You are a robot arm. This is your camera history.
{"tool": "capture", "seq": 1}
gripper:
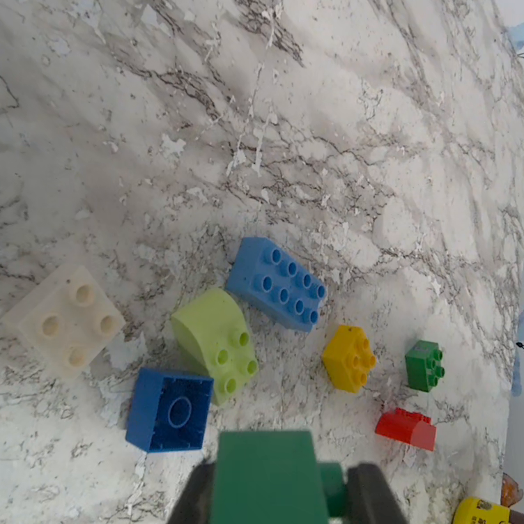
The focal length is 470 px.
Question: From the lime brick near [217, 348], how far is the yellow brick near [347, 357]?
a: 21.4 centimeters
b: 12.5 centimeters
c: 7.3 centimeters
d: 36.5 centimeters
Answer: b

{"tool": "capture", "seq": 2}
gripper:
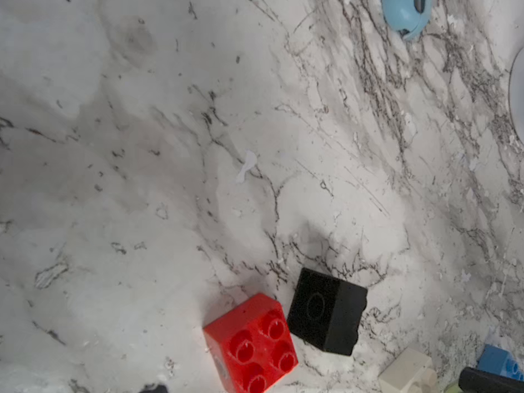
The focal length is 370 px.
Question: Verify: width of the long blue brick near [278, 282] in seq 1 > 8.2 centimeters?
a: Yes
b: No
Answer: b

